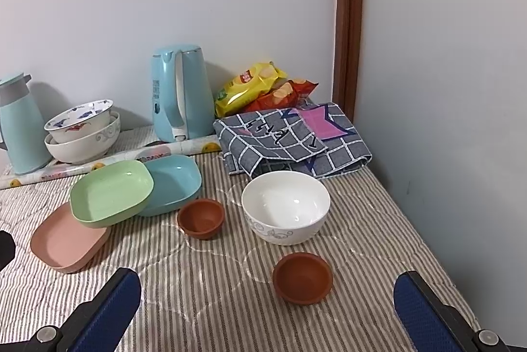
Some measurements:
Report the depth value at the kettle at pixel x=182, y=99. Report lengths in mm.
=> 573 millimetres.
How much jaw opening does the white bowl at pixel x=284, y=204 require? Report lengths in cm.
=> 12.0 centimetres.
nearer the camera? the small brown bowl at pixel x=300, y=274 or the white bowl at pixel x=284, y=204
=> The small brown bowl.
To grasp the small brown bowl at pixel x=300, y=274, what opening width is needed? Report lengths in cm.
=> 7.2 centimetres.
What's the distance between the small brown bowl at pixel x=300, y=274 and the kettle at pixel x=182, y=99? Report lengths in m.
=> 0.415 metres.
